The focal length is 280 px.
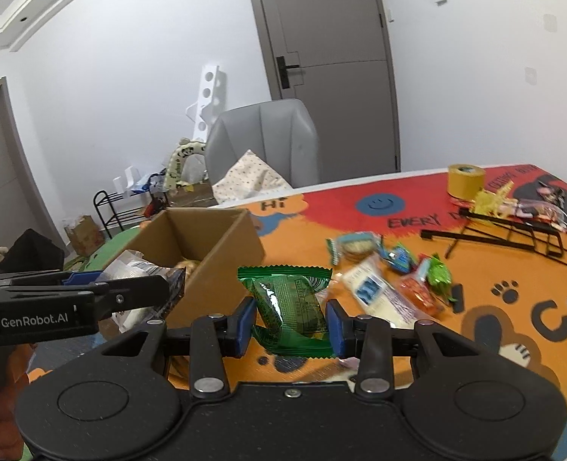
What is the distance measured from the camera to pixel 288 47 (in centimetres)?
164.1

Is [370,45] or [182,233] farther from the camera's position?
[370,45]

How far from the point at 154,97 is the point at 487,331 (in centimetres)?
223.5

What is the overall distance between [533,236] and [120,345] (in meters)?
0.516

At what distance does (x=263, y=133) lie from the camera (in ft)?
3.716

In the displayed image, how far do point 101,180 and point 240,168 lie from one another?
1749 mm

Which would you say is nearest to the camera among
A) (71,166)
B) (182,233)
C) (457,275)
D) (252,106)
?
(457,275)

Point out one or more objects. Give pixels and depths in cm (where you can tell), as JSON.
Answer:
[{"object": "grey chair", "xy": [264, 141], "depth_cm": 114.5}, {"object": "small green sweet", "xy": [438, 272], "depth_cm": 29.3}, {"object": "shiny green snack packet", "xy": [290, 304], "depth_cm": 12.8}, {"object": "black wire rack", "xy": [512, 232]}, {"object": "orange sachet", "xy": [417, 295], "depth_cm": 27.8}, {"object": "long white-and-blue bar pack", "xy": [375, 293], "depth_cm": 29.1}]

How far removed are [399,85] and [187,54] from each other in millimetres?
1487

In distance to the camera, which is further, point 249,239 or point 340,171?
point 340,171

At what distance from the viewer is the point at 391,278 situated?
0.345 metres

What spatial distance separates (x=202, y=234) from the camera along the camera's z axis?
41.7cm

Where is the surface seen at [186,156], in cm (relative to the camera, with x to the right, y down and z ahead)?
(-61.3, -46.8, 167.9)

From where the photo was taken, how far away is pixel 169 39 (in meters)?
1.573

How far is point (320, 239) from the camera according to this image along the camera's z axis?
1.505 ft

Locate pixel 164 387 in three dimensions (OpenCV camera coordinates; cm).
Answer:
(-2.7, 3.5, 5.3)

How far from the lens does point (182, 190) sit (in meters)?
1.811

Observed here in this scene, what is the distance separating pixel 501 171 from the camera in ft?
1.792
